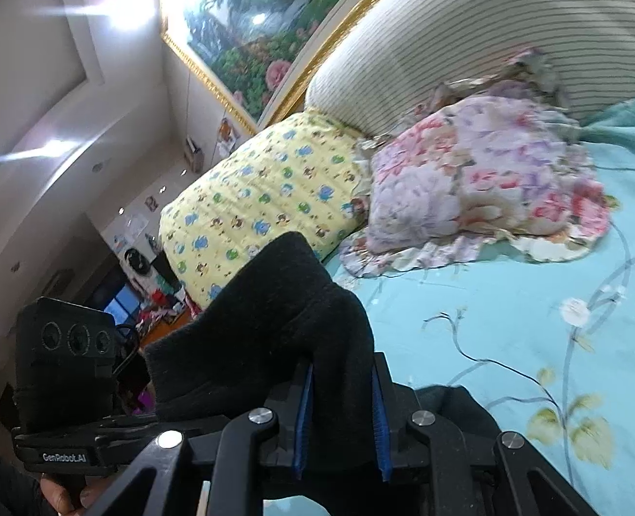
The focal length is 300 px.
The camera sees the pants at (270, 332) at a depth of 12.2cm.
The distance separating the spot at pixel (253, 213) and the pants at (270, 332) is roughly 53.6cm.
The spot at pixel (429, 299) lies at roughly 36.7cm from the camera.
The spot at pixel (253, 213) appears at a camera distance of 62.9cm.
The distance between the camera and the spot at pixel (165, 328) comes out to 238.8cm.
